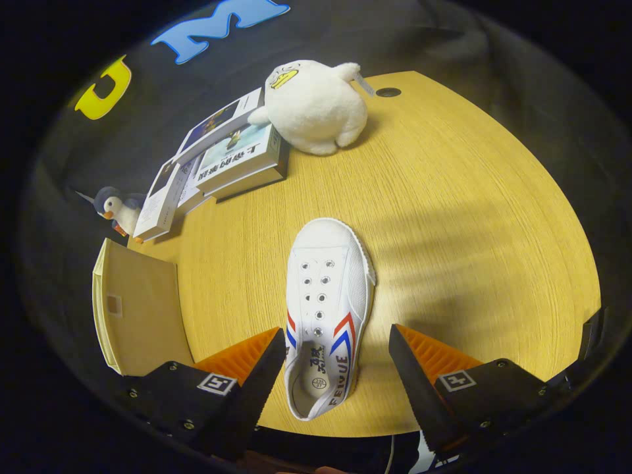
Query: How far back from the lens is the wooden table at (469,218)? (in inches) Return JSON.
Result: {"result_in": 8.5}
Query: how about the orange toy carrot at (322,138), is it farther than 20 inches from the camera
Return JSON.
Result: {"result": null}
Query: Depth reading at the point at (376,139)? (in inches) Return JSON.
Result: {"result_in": 12.3}
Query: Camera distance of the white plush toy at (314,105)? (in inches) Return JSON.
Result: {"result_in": 9.6}
